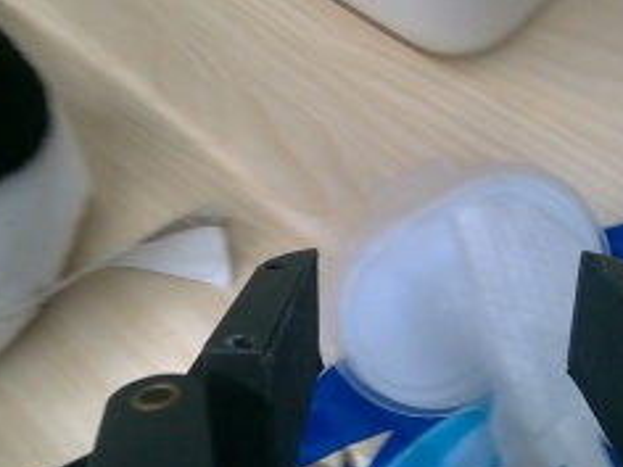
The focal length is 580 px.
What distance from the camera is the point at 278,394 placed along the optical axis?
7.7cm

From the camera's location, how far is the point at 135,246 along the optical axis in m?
0.25

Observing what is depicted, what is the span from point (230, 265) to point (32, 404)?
9.1cm

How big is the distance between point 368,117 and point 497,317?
0.11 meters

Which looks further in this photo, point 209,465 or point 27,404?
point 27,404

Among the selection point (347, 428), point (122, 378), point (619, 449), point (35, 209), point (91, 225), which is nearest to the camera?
point (619, 449)

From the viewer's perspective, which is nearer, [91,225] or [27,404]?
[27,404]

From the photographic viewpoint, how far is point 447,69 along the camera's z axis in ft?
0.79

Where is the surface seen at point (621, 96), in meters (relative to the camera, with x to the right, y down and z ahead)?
(0.126, -0.056, 0.219)

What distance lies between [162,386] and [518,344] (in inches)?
4.58

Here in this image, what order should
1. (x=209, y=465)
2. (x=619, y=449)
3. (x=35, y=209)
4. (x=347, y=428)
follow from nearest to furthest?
(x=209, y=465), (x=619, y=449), (x=347, y=428), (x=35, y=209)

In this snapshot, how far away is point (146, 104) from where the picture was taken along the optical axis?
27.0cm

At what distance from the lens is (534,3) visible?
231mm

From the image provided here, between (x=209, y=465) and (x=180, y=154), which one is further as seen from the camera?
(x=180, y=154)

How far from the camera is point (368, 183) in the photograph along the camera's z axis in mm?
232

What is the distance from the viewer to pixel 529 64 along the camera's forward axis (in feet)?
0.77

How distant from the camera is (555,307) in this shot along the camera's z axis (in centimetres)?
16.0

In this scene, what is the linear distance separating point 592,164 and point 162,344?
0.593 ft

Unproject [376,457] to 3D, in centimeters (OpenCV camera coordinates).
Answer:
(1.9, 6.4, 16.0)

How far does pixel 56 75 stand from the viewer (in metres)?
0.29

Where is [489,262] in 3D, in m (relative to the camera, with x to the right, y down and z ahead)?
(0.055, 0.009, 0.170)

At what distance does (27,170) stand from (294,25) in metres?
0.13

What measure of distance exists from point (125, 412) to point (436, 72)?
0.21 metres
